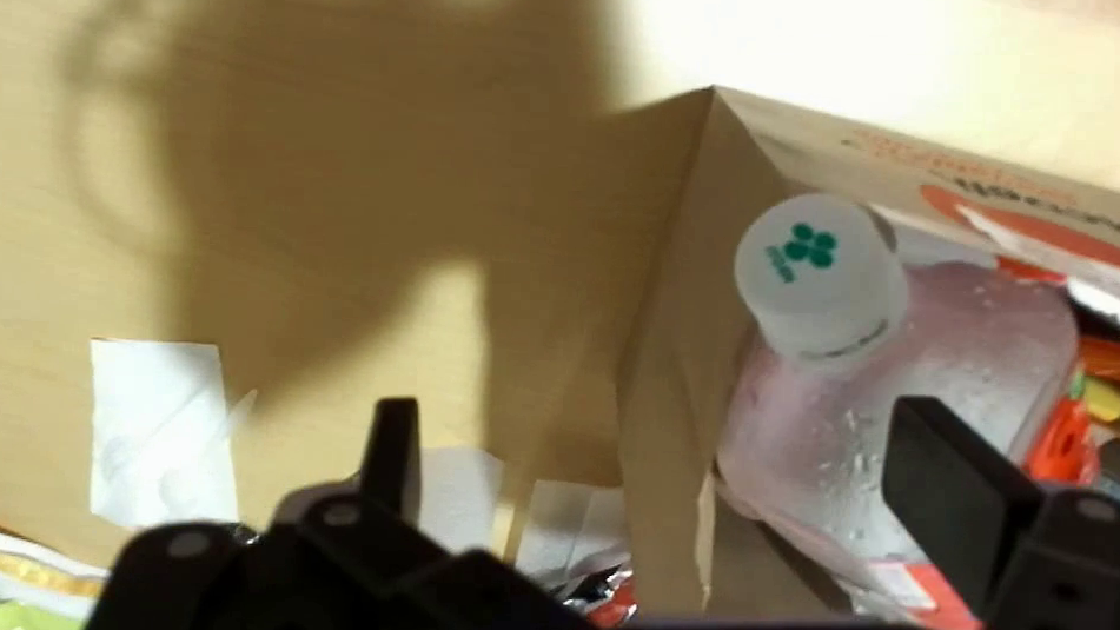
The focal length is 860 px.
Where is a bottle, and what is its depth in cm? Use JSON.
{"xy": [882, 331], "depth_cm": 18.5}
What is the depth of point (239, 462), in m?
0.672
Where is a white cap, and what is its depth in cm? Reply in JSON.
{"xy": [819, 274], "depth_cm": 18.3}
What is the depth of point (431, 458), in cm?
63.1
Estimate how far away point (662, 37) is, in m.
0.526
